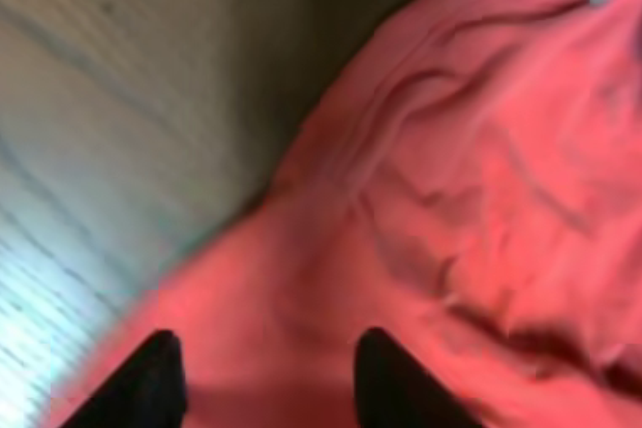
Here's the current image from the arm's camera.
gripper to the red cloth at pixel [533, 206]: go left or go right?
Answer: Right
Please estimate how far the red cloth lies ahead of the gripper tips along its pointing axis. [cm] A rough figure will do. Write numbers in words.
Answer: Twenty centimetres
